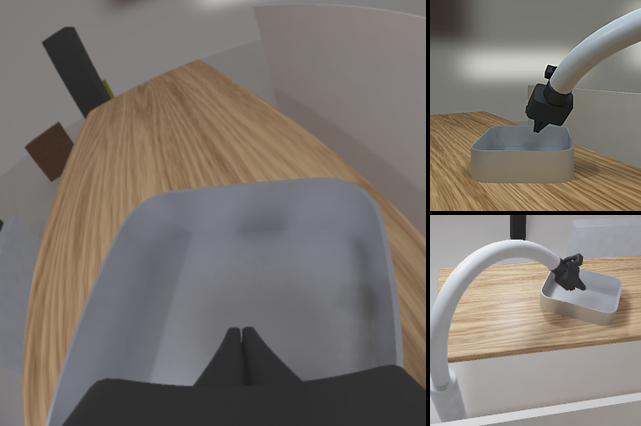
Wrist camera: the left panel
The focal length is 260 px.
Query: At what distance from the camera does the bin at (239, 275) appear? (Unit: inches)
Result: It's about 9.5 inches away.
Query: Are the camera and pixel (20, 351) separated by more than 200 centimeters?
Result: no
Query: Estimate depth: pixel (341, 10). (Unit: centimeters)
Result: Roughly 44.2 centimeters from the viewpoint.
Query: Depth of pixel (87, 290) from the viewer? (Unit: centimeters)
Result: 29.8 centimeters or so.
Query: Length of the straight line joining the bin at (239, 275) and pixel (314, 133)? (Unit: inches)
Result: Roughly 34.5 inches in a straight line.
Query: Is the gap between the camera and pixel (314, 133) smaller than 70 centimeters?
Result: no
